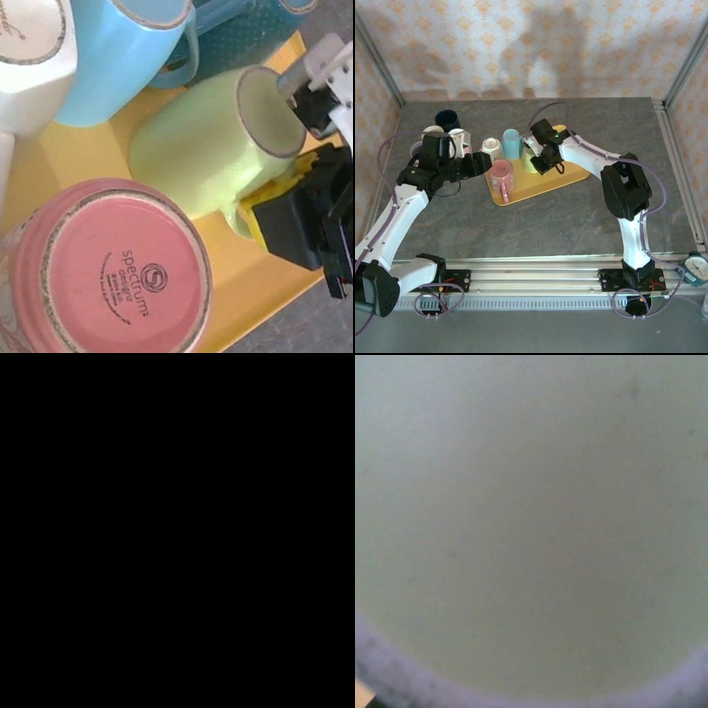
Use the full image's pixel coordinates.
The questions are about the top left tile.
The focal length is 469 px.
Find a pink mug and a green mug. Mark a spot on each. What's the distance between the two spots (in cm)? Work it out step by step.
Pink mug: at (107, 287), depth ≈ 18.0 cm
Green mug: at (201, 144), depth ≈ 27.4 cm
Difference in the image plane ≈ 8.1 cm
Depth difference = 27.4 − 18.0 = 9.4 cm
Total distance = √(difference in the image plane² + depth difference²) = √(8.1² + 9.4²) = 12.4 cm
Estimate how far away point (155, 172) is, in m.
0.305
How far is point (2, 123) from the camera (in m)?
0.191
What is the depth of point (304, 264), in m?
0.297
